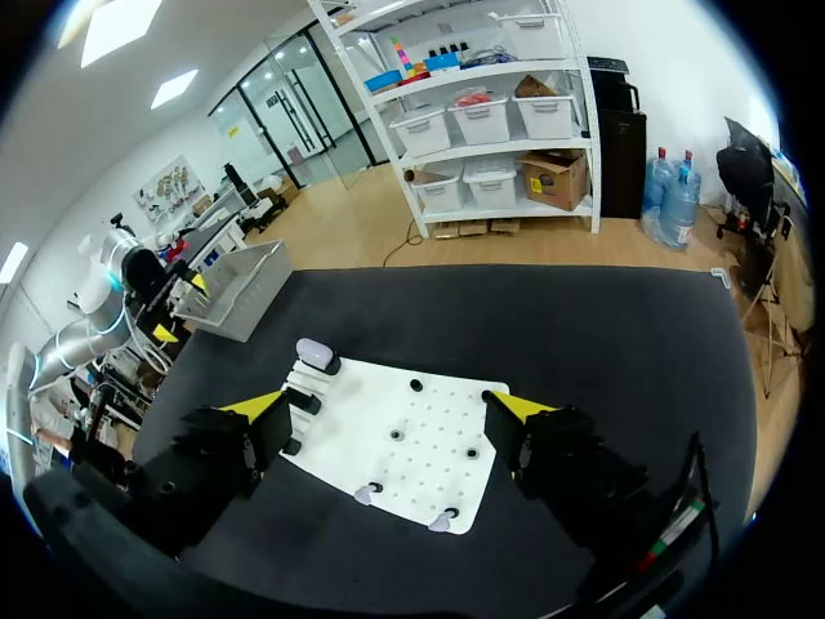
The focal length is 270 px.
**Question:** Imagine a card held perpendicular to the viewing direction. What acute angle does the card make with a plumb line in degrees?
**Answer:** 44

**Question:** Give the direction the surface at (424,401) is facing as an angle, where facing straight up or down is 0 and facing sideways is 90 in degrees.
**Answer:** 1

